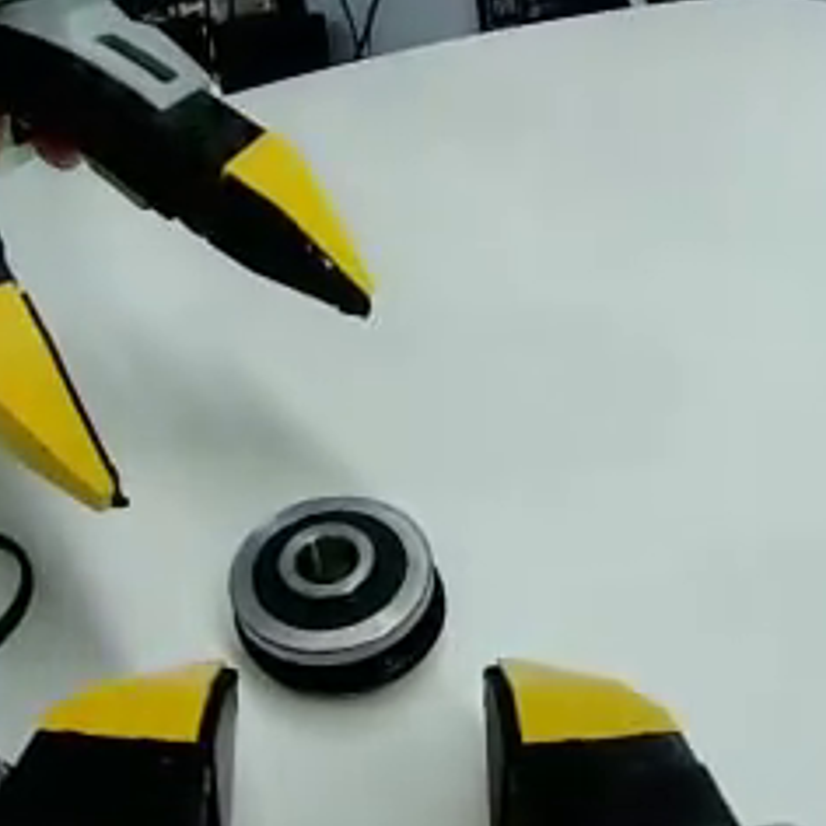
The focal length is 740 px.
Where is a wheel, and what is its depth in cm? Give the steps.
Location: (334, 589)
Opposite edges: (234, 606), (443, 585)
Size in pixels = sqrt((443 - 234)**2 + (606 - 585)**2) = 210 px
True size ~ 4.1 cm
Distance = focal length * true size / size in pixels = 740 * 4.1 / 210 = 14.4 cm
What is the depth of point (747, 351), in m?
0.204
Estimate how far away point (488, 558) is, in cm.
15.8
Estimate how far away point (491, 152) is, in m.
0.380
